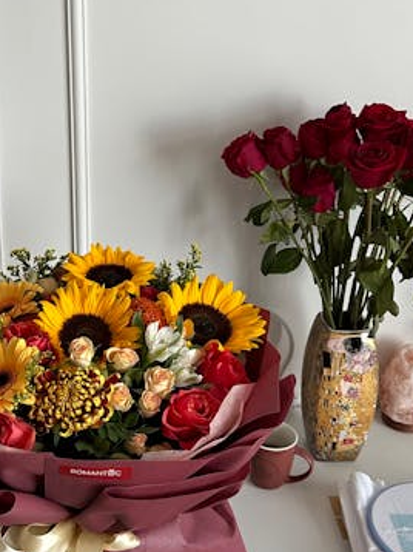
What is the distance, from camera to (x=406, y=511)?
3.11 feet

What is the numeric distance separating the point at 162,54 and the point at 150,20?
5cm

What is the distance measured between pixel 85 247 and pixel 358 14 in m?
0.52

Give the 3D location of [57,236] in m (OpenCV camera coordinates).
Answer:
(-0.23, -0.06, 1.16)

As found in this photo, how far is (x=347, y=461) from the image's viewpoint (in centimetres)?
111

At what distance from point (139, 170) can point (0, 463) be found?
0.57 metres

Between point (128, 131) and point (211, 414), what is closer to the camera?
point (211, 414)

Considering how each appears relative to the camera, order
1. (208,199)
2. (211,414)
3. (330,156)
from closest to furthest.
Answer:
(211,414), (330,156), (208,199)

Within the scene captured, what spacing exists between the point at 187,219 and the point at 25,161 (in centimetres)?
26

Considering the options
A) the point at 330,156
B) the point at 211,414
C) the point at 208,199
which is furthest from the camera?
the point at 208,199

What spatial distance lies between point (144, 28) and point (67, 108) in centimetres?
16

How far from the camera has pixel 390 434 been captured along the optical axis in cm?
119

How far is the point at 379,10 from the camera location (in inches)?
40.7

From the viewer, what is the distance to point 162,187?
113 cm

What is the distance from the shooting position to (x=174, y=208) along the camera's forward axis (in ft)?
3.75

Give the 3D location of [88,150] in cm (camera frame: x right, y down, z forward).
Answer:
(-18, -19, 110)

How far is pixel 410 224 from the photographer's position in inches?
41.9

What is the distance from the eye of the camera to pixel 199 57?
41.4 inches

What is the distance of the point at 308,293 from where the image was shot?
120 cm

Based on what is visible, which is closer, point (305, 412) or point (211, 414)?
point (211, 414)

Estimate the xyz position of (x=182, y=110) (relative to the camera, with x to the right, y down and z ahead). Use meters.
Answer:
(-0.04, -0.24, 1.08)

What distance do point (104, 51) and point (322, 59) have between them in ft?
1.02
